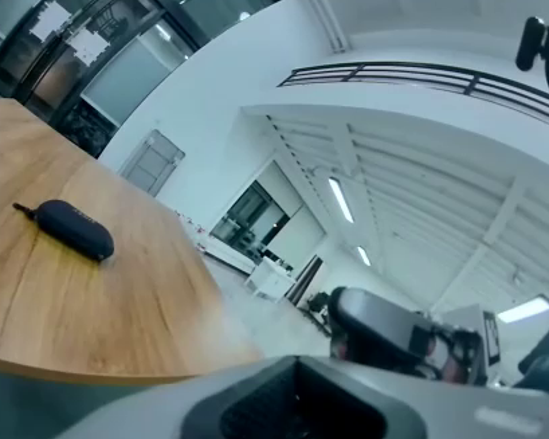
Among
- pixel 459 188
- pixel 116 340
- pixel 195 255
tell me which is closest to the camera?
pixel 116 340

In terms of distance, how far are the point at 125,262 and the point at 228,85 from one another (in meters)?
3.502

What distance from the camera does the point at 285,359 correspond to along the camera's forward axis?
0.085 meters

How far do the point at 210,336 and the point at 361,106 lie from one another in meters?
1.960

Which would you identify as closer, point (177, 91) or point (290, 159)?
point (177, 91)

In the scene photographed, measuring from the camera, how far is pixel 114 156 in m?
2.608

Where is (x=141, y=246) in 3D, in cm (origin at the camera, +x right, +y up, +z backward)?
(-35.8, -6.1, -49.4)

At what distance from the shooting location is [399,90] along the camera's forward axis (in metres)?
1.485

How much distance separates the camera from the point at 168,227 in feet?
2.589

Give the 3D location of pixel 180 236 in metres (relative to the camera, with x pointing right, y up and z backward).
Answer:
(-0.387, -0.063, -0.799)

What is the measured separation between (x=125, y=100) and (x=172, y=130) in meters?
0.929

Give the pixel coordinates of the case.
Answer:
(70,226)

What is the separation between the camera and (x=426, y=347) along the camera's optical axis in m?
0.098

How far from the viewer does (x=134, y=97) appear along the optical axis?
8.783 feet

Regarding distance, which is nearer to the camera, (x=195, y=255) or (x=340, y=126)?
(x=195, y=255)

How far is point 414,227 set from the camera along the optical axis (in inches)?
100.02

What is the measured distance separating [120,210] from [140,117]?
115.21 inches

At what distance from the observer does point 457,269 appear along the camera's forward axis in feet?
7.142
